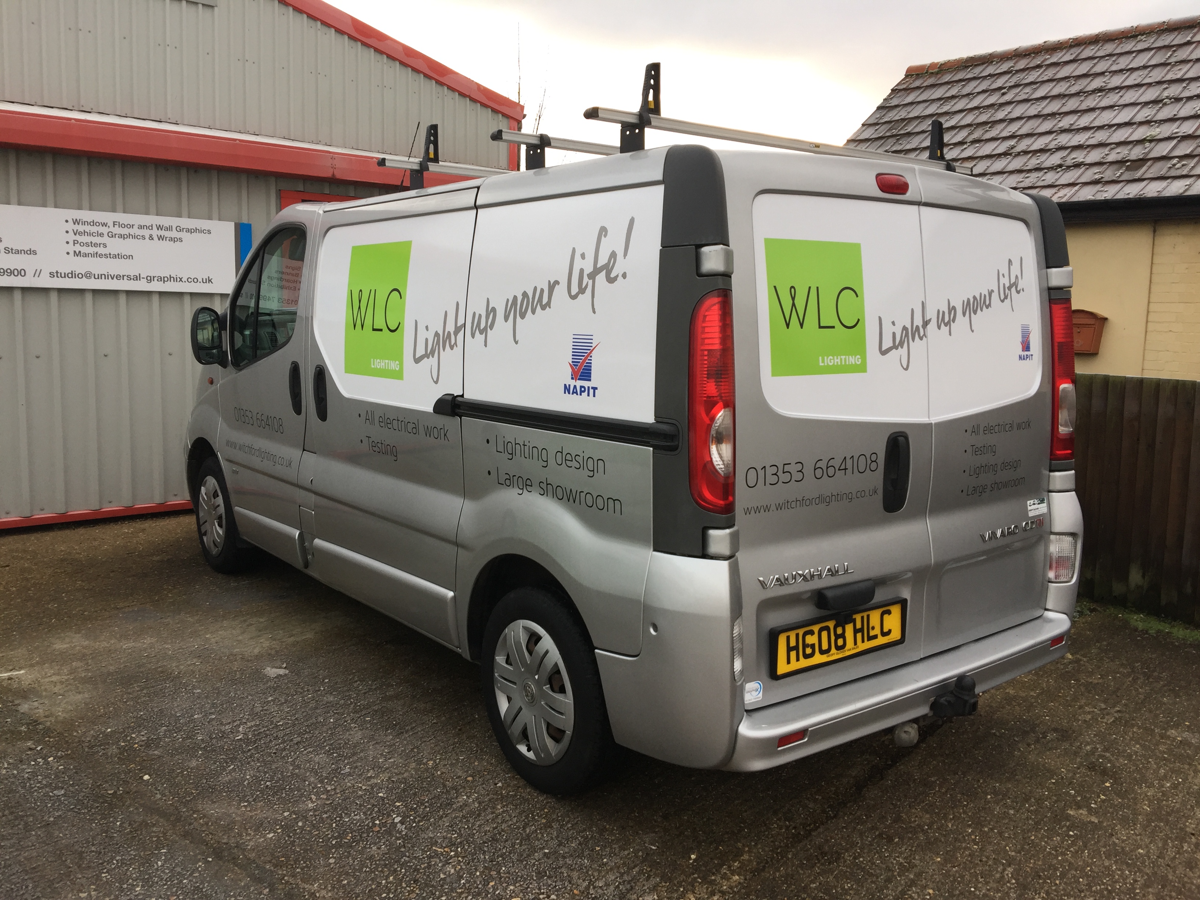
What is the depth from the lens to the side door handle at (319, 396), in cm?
403.5
